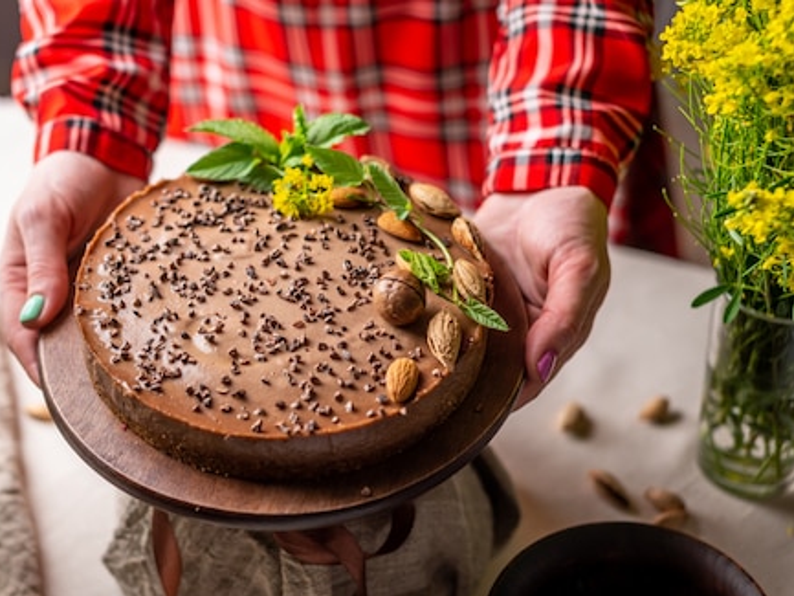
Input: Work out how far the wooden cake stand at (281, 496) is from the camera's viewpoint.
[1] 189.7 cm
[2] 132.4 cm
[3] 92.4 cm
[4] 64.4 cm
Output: 3
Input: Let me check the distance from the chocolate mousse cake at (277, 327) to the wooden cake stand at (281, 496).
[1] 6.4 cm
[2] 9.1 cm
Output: 2
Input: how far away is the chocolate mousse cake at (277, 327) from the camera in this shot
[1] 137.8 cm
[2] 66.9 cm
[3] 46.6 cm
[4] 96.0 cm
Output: 4
